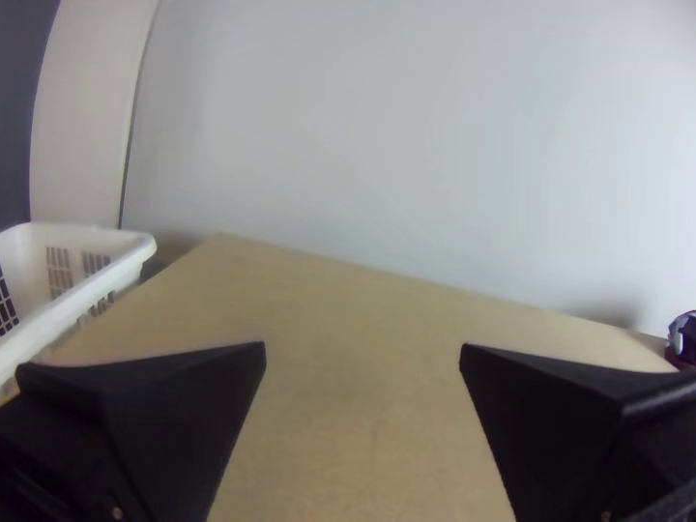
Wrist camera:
<question>Tell me the distance between the spot at pixel (512, 397) and the spot at pixel (250, 365). [centimeters]</question>
<answer>around 7.2 cm</answer>
<question>Verify: the spot at pixel (303, 73) has smaller depth from the camera than the spot at pixel (512, 397). Answer yes or no.</question>
<answer>no</answer>
<question>What distance is the spot at pixel (250, 365) from the camera at (centimeters)?</question>
<answer>around 9.1 cm</answer>
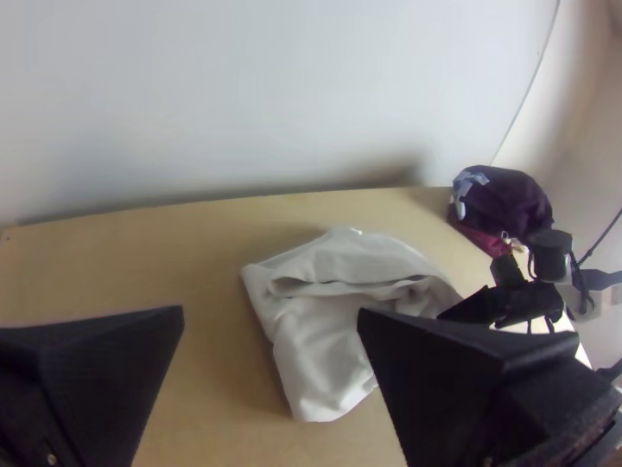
<question>Tell me the distance between the spot at pixel (384, 140) and the spot at pixel (429, 392). [centimeters]</question>
<answer>around 74.7 cm</answer>
<question>Verify: the spot at pixel (56, 276) has smaller depth from the camera than the spot at pixel (429, 392). Answer yes or no.</question>
<answer>no</answer>
<question>What distance is the spot at pixel (288, 201) from the camera at (centimeters)?</question>
<answer>around 57.4 cm</answer>
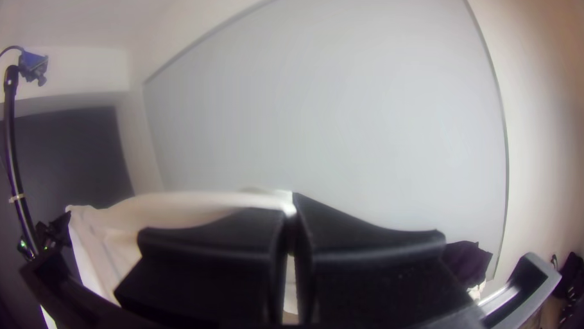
<question>Tell me the distance between the spot at pixel (160, 39) and the spot at pixel (134, 34). [centimeters]</question>
<answer>around 36.7 cm</answer>
<question>Verify: the spot at pixel (139, 38) has smaller depth from the camera than the spot at pixel (279, 150). Answer yes or no.</question>
<answer>no</answer>
<question>What distance is the spot at pixel (160, 39) from the camera at (centimeters)?</question>
<answer>around 96.2 cm</answer>
